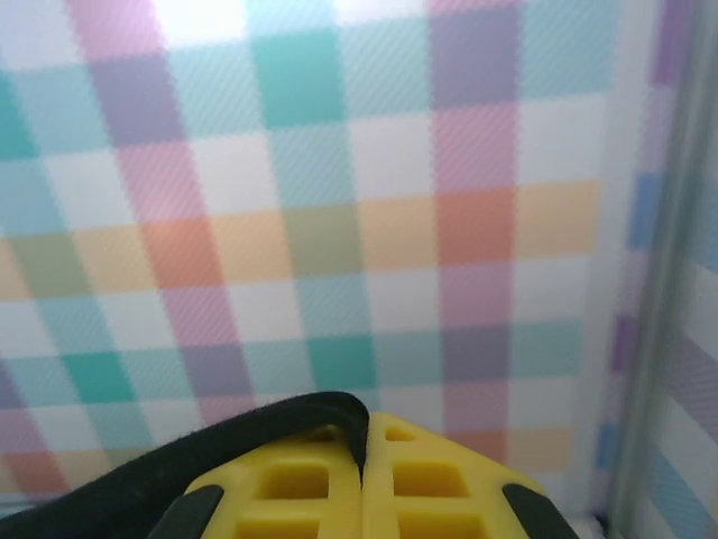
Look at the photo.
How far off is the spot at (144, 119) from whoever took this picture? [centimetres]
47.2

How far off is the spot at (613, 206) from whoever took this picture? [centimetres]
48.8

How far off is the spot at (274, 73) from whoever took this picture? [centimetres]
44.6

